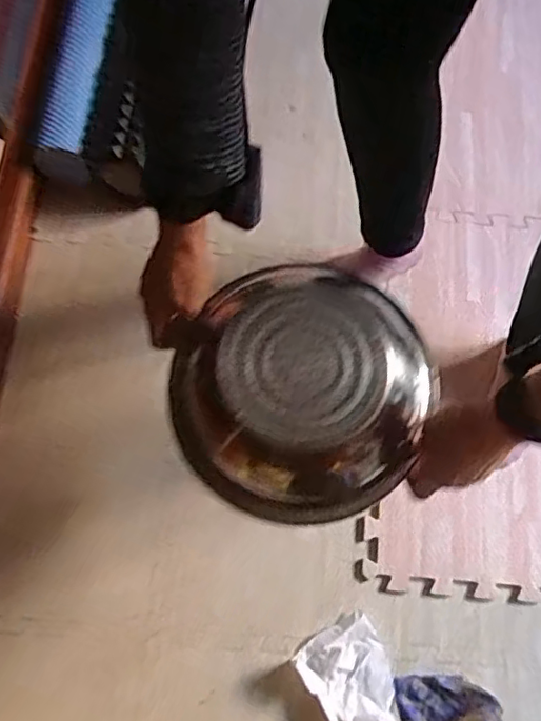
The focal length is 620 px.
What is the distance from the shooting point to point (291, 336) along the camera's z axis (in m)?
0.515

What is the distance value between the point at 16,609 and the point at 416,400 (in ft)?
1.953

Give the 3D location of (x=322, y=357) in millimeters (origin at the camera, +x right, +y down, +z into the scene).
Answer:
(43, -2, 507)

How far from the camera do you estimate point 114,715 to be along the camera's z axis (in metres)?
0.754

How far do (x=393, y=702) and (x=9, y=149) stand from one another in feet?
2.978

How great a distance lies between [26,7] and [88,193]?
0.267 m

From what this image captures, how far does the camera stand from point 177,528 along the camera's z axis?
83.6 cm

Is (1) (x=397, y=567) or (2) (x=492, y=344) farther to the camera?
(2) (x=492, y=344)

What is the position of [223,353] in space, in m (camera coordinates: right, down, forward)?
(-0.038, -0.005, 0.511)

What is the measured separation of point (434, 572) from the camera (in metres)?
0.805

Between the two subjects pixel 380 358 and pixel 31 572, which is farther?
pixel 31 572

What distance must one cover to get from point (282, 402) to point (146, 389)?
42.5 cm

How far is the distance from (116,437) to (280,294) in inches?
16.83

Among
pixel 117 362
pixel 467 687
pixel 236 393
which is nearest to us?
pixel 236 393

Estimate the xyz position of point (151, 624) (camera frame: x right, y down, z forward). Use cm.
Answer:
(-15.5, 34.6, 79.4)

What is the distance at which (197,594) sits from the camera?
80.5 cm

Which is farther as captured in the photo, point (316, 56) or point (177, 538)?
point (316, 56)

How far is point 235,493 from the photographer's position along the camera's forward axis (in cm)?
55.5

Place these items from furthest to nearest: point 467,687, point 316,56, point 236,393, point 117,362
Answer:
point 316,56 → point 117,362 → point 467,687 → point 236,393

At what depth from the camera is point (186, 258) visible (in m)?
0.520

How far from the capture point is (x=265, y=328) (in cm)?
51.8

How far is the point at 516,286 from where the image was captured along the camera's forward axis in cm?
93.4

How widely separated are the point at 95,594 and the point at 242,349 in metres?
0.478
